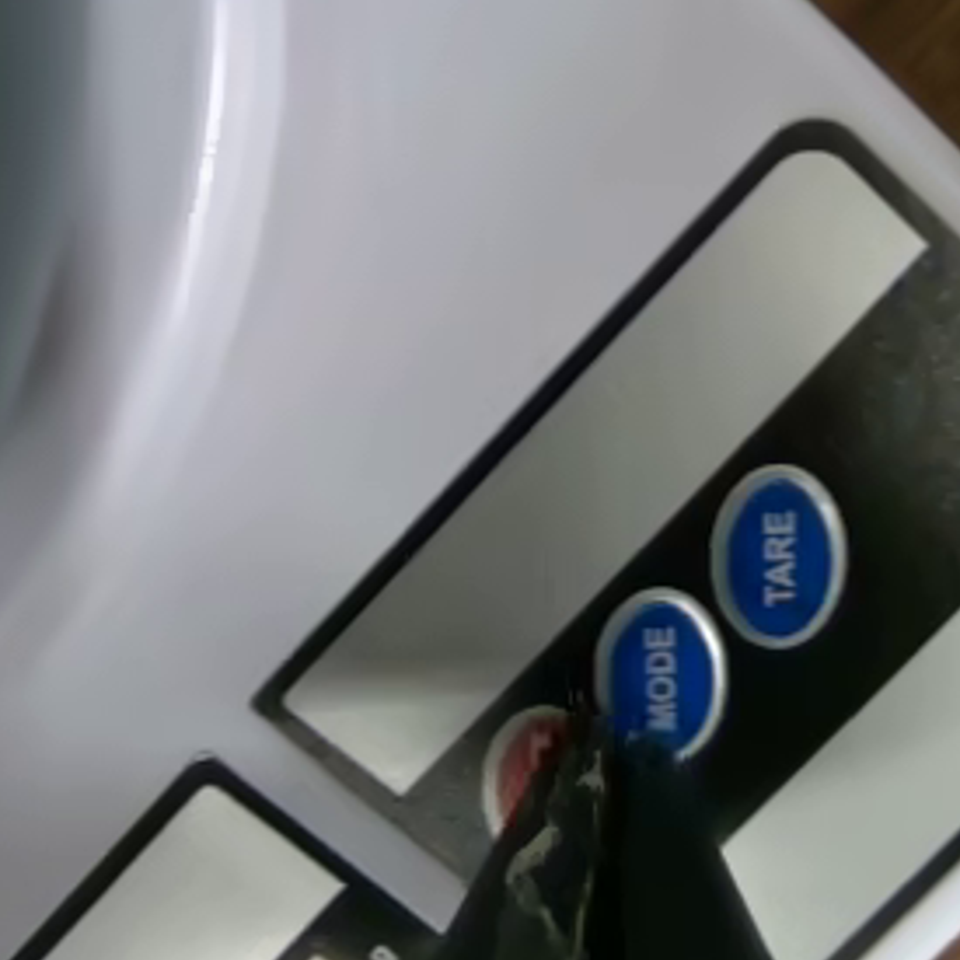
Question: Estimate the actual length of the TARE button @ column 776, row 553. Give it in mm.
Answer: About 16 mm.

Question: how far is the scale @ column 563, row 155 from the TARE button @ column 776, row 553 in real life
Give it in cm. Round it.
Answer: About 4 cm.

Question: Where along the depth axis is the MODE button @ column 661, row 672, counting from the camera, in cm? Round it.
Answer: About 10 cm.

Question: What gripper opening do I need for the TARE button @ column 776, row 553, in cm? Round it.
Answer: About 1 cm.

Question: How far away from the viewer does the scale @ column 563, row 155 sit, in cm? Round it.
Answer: About 9 cm.

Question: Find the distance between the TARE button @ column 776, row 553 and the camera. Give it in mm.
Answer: About 95 mm.

